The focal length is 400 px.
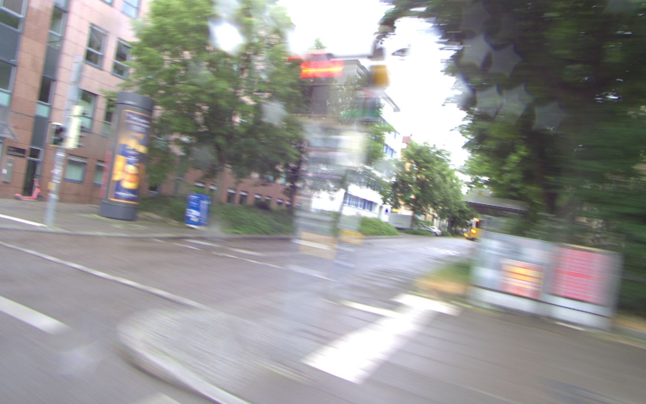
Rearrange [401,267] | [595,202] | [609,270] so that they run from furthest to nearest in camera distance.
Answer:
[401,267] > [595,202] > [609,270]

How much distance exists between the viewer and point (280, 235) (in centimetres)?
1873

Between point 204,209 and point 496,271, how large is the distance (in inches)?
451

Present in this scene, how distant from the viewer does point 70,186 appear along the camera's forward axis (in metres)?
20.4

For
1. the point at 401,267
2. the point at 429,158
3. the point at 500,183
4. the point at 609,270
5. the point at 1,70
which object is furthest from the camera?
the point at 429,158

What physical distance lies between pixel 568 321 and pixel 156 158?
18.5 meters

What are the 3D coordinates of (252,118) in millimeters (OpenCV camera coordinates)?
(-3669, -4126, 20492)

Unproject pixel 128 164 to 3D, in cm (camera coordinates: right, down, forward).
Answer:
(-762, -139, 1533)

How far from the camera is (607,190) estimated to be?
24.2 feet

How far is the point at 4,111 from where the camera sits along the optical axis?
17.5 metres

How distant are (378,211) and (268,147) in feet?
146

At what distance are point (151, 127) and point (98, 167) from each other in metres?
8.46

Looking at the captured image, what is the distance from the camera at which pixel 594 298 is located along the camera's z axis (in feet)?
23.3

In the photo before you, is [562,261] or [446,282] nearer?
[562,261]

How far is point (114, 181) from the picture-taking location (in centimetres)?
1519

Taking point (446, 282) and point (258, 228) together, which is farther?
point (258, 228)

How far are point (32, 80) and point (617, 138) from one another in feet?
72.7

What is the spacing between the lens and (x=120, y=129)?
15287 mm

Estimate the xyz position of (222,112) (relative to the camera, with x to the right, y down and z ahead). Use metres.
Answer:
(-4.63, -3.92, 18.07)

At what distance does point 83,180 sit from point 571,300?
22361 millimetres

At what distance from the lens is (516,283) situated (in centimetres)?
766

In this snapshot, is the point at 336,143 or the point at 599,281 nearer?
the point at 336,143

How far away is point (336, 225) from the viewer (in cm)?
2614
